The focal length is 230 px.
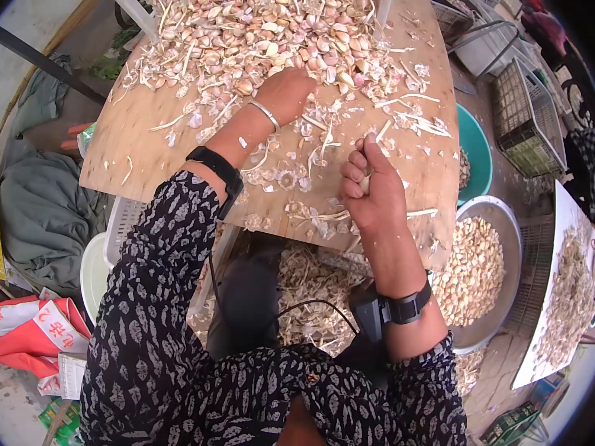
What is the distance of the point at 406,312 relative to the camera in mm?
238

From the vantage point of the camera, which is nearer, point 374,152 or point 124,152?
point 374,152

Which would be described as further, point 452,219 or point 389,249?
point 452,219

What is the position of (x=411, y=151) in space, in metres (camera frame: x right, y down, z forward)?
(0.210, -0.130, 0.364)

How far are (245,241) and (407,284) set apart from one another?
2.001ft

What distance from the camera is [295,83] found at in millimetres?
290

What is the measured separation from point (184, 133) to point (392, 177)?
0.375 metres

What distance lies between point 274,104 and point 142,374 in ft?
1.095

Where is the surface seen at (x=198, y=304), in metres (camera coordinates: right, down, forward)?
(-0.236, 0.197, 0.489)

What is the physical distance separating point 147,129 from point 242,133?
296 millimetres

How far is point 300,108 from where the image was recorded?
0.982ft

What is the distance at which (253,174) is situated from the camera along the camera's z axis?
367 millimetres

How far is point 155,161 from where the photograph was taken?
0.382 metres

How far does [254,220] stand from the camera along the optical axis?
0.361m

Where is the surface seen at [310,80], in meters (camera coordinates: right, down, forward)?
(0.025, -0.221, 0.306)

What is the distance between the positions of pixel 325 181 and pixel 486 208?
85.3cm

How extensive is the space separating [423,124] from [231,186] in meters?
0.366

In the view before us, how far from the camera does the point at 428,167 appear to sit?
36.2 cm

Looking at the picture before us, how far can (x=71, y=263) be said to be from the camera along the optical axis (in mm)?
629

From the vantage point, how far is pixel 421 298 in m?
0.236
